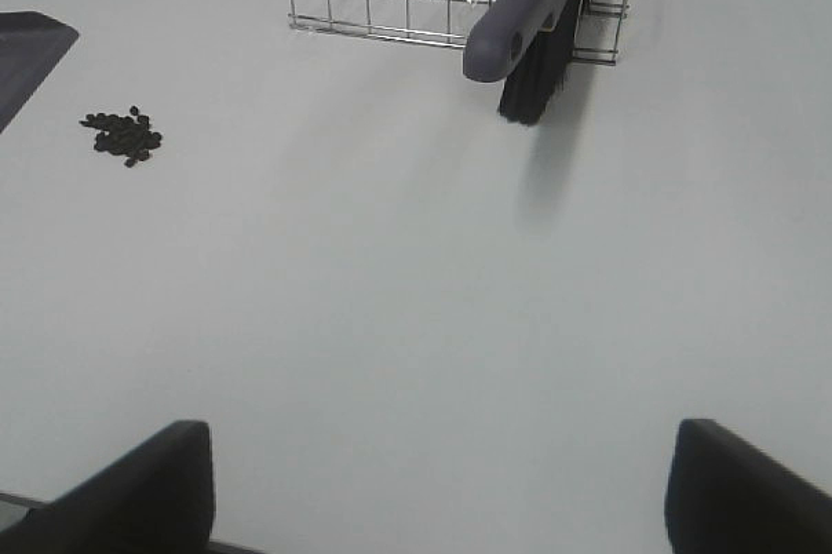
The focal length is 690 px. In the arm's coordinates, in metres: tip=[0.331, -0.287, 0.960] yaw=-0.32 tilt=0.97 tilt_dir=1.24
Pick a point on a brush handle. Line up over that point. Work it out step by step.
Brush handle: pixel (525, 8)
Where the gripper would land: below the picture
Error right in the picture ≈ 0.054 m
Error up in the picture ≈ 0.304 m
Picture right, in the arm's axes = (cos(yaw), sin(yaw)) = (cos(-0.32), sin(-0.32)) = (0.949, -0.315)
Picture up, in the arm's axes = (-sin(yaw), cos(yaw)) = (0.315, 0.949)
Move = error right × picture right + error up × picture up = 0.054 × (0.949, -0.315) + 0.304 × (0.315, 0.949) = (0.147, 0.271) m
Goal = tip + move = (0.331, -0.287) + (0.147, 0.271) = (0.478, -0.016) m
Distance to move = √(0.147² + 0.271²) = 0.308 m
Lined up before moving (within 0.02 m)? 0.308 ≥ 0.02, so no
